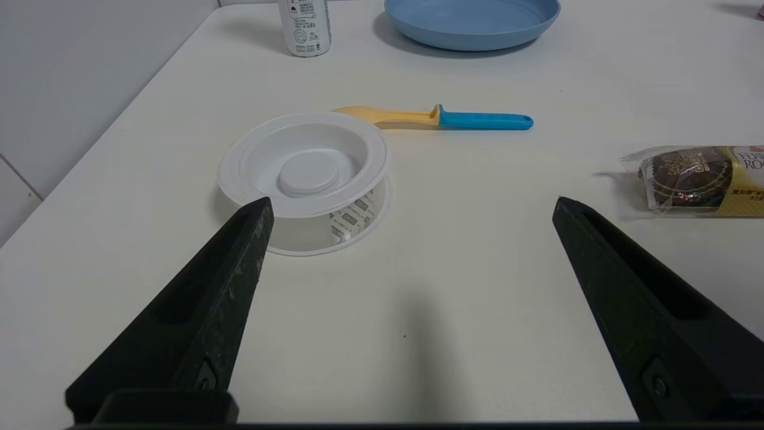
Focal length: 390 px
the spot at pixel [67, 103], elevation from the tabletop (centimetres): 3.3
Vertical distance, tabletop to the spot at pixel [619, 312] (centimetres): 9.2
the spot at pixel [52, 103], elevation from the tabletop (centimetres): 3.9
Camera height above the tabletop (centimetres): 17.2
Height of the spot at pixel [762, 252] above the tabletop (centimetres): 0.0
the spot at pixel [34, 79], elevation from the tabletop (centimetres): 5.8
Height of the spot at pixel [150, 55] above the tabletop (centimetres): 1.6
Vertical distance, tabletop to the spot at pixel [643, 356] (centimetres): 9.2
